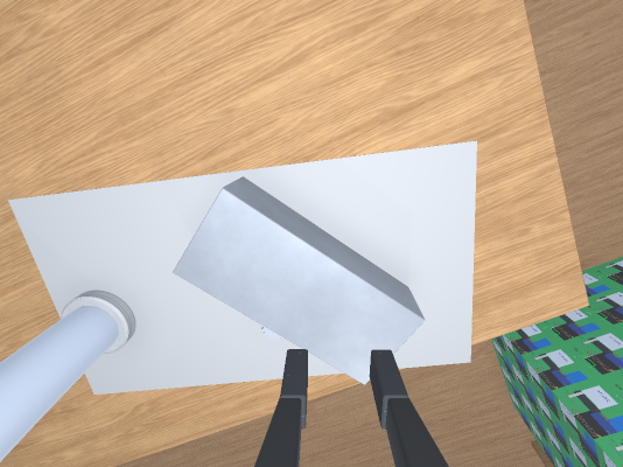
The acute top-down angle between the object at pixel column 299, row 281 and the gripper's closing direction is 34°.
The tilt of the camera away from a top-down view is 18°.
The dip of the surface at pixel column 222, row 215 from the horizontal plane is 0°.
